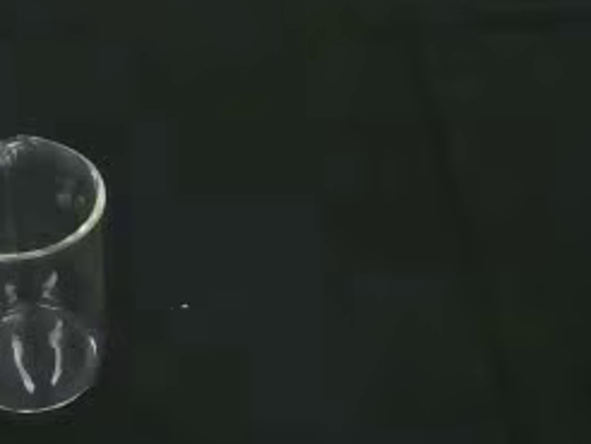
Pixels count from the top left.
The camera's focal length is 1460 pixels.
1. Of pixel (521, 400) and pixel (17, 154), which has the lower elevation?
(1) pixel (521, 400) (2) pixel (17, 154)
1
